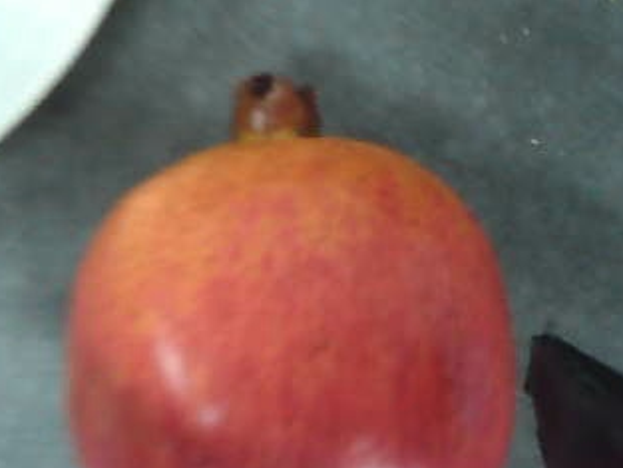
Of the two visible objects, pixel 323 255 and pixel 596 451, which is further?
pixel 323 255

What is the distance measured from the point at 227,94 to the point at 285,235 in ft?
0.251

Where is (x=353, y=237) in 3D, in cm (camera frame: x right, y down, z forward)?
(0.6, 0.1, 12.9)

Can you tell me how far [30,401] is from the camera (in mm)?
196

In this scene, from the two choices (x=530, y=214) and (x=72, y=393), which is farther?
(x=530, y=214)

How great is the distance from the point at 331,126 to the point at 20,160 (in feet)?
0.228

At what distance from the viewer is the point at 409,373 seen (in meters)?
0.128

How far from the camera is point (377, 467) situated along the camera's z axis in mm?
126

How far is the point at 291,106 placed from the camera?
154 mm

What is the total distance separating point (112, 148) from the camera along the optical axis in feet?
0.642

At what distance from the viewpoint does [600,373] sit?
0.117 m

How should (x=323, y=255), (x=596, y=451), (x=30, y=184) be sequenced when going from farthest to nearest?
(x=30, y=184) → (x=323, y=255) → (x=596, y=451)

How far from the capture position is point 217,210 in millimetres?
132

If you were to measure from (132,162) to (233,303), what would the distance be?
0.080 metres

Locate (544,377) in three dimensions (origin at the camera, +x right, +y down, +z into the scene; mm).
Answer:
(28, 17, 117)

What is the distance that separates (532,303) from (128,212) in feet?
0.316

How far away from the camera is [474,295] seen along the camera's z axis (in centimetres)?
13.6

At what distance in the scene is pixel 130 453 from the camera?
13.0 cm

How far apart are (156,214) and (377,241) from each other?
34 mm

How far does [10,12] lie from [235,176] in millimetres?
83

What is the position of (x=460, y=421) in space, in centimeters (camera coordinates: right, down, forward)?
(2.0, 2.6, 13.2)

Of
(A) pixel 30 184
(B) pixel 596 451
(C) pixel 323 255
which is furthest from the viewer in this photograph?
(A) pixel 30 184

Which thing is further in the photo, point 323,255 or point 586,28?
point 586,28
